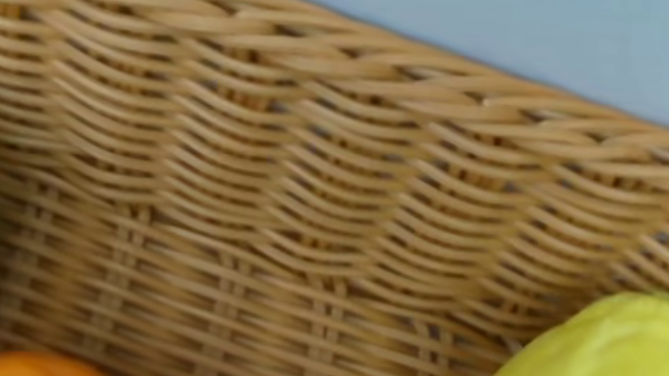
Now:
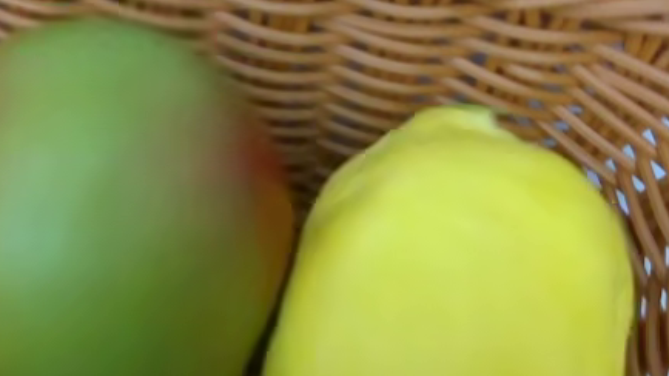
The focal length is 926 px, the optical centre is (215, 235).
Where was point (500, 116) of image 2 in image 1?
[665, 287]
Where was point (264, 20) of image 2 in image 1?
[461, 175]
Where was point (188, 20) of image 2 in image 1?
[386, 163]
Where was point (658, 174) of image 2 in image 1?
out of view
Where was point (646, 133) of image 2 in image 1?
out of view
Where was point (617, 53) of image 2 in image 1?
out of view
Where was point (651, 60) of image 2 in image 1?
out of view
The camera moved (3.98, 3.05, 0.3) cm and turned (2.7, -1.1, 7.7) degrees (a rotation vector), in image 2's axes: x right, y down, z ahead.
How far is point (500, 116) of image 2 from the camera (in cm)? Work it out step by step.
Same point in image 1: (665, 287)
Lens distortion: small
Without the rotation = (665, 287) rotated by (-2.7, 1.1, -7.7) degrees = (694, 269)
Parallax in x = 694 − 500 = 194 px
Pixels from centre = 694 − 215 = 479 px
Depth = (focal length × move right − pixels from centre × move ahead) ÷ parallax = (926 × 3.98 − 479 × 0.3) ÷ 194 = (3685.48 − 143.7) ÷ 194 = 3541.78 ÷ 194 = 18.3 cm
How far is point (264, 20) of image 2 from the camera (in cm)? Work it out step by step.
Same point in image 1: (461, 175)
Lens distortion: small
Without the rotation = (461, 175) rotated by (-2.7, 1.1, -7.7) degrees = (472, 185)
Parallax in x = 472 − 264 = 208 px
Pixels from centre = 472 − 215 = 257 px
Depth = (focal length × move right − pixels from centre × move ahead) ÷ parallax = (926 × 3.98 − 257 × 0.3) ÷ 208 = (3685.48 − 77.1) ÷ 208 = 3608.38 ÷ 208 = 17.3 cm
